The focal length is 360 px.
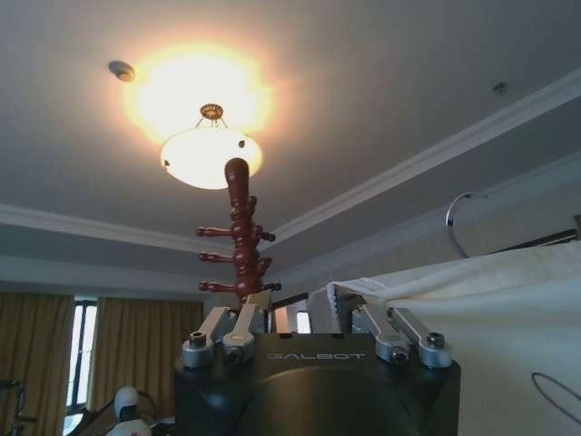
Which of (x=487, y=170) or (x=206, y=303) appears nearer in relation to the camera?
(x=487, y=170)

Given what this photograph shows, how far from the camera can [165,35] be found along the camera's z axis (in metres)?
1.675

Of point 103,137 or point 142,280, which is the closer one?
point 103,137

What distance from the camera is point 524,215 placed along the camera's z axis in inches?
127.26

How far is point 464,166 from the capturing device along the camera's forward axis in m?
2.977

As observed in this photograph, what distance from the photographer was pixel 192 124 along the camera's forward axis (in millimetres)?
2262

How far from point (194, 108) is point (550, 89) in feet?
7.667

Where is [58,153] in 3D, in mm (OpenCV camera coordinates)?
(-1539, -455, 2383)

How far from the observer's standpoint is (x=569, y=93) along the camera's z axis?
2.288 m

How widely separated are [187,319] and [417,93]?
14.659 ft

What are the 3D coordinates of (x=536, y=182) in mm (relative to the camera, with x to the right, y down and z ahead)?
(2288, -348, 3201)

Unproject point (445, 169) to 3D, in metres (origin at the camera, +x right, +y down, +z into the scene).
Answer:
(1.340, -0.428, 2.971)

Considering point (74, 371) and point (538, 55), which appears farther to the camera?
point (74, 371)

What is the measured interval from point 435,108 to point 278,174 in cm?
129.9

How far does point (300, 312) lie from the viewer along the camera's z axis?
5.058 meters

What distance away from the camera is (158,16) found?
1.581m

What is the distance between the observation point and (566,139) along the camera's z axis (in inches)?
108.05

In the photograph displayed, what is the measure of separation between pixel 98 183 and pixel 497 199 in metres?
3.593

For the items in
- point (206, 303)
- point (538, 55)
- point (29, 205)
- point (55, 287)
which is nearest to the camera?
point (538, 55)

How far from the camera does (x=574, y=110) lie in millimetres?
2418

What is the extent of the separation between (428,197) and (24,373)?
4.552m

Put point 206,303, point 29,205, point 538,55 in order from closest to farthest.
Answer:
1. point 538,55
2. point 29,205
3. point 206,303

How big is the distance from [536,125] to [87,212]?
3.704 m
